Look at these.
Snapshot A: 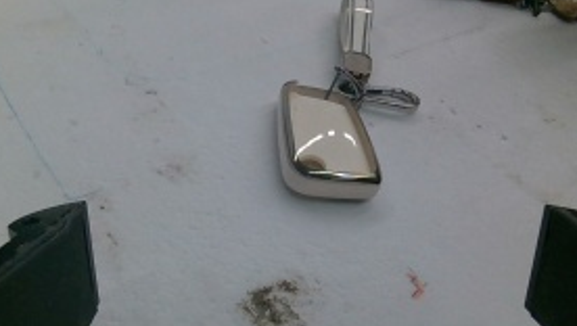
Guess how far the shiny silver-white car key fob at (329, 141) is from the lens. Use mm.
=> 200
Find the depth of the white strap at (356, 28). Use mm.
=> 276
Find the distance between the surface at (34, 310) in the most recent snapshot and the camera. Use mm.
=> 67
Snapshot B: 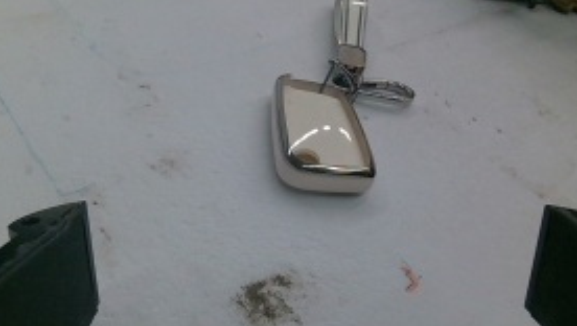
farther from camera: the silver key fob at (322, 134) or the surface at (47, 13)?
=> surface at (47, 13)
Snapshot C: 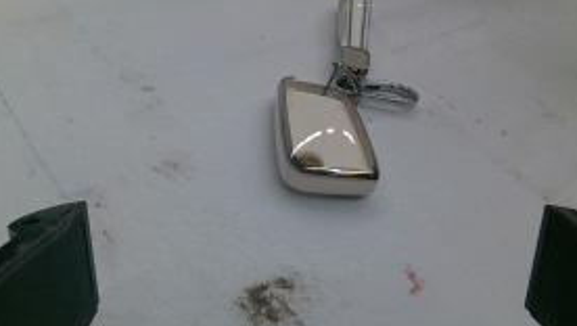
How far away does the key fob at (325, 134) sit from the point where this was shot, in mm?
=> 199
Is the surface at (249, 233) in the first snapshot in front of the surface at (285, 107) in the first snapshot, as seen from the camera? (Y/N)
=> Y
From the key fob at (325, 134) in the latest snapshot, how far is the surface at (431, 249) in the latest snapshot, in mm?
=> 65
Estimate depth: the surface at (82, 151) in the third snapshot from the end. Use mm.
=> 190
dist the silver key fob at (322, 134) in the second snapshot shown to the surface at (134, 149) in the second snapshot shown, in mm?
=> 81
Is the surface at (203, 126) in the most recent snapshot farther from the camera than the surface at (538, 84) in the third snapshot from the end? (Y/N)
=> N
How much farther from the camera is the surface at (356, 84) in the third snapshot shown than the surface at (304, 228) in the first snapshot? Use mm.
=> 61
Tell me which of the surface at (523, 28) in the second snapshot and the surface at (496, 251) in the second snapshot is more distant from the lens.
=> surface at (523, 28) in the second snapshot
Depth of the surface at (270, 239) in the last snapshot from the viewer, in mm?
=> 172
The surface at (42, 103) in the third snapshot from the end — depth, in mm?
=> 207
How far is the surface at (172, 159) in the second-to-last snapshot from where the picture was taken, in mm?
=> 193
